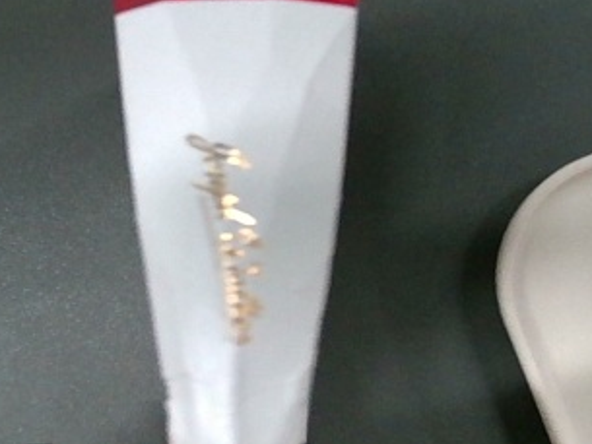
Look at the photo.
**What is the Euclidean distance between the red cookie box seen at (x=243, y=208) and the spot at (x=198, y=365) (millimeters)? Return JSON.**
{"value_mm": 25}

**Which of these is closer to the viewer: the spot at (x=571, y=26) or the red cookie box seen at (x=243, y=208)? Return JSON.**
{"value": "red cookie box seen at (x=243, y=208)"}

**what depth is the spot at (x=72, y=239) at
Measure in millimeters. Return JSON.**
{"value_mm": 215}

